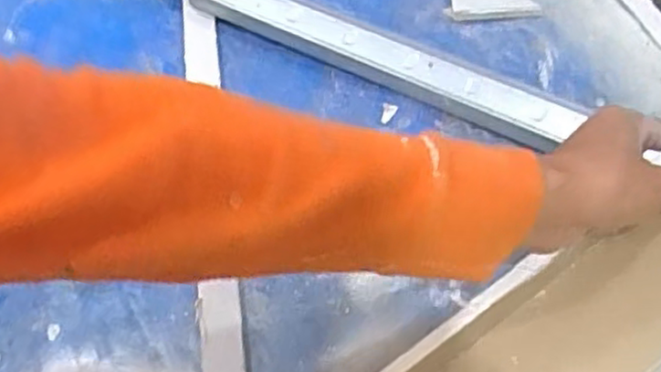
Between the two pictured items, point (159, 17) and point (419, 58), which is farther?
point (159, 17)

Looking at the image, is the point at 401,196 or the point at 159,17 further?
the point at 159,17

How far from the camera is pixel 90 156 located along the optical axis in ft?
0.900

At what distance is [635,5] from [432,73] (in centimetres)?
19.2

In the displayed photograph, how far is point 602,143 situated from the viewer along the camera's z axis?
0.380 metres

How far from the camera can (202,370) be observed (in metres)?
0.449

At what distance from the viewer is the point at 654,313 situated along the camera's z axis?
15.25 inches

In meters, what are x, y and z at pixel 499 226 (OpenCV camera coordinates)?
(0.087, 0.021, 0.349)

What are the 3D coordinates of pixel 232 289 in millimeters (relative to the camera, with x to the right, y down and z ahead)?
(-64, 67, 459)

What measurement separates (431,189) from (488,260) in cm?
6.0

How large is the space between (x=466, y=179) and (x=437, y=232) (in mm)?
30

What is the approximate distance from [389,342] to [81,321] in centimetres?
20.2

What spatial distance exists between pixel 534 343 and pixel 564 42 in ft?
0.882

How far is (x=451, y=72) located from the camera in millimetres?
505

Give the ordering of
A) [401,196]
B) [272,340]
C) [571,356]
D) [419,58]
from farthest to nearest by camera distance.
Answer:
1. [419,58]
2. [272,340]
3. [571,356]
4. [401,196]

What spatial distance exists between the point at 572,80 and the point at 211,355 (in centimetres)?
34.1

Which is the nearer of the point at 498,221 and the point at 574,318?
the point at 498,221

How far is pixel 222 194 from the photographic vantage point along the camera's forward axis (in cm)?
29.6

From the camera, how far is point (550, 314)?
0.399 m

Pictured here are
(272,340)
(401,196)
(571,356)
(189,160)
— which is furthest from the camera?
(272,340)

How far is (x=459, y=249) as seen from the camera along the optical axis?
0.351m

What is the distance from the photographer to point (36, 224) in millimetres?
265

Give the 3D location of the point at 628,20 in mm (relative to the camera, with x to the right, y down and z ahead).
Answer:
(242, -134, 547)
